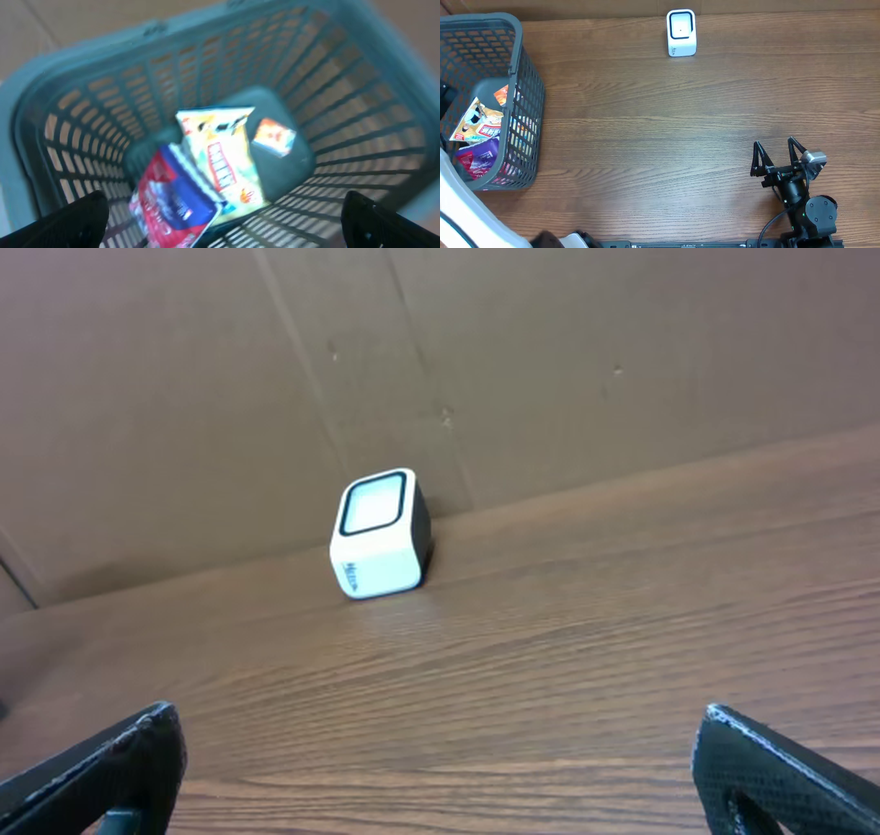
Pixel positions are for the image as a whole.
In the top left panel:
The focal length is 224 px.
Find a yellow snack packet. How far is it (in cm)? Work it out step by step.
Location: (220, 156)
Edges: (213, 108), (248, 213)
Span in pixels = sqrt((248 - 213)^2 + (213 - 108)^2) = 111 px
True span ≈ 20.2 cm
Distance from the camera = focal length * true span / span in pixels = 224 * 20.2 / 111 = 40.8 cm
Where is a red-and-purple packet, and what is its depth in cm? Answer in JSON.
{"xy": [168, 200], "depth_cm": 31.2}
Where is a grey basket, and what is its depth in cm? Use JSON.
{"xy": [62, 103], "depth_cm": 23.4}
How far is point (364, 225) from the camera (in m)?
0.078
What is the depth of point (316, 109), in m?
0.422
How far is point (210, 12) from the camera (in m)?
0.259
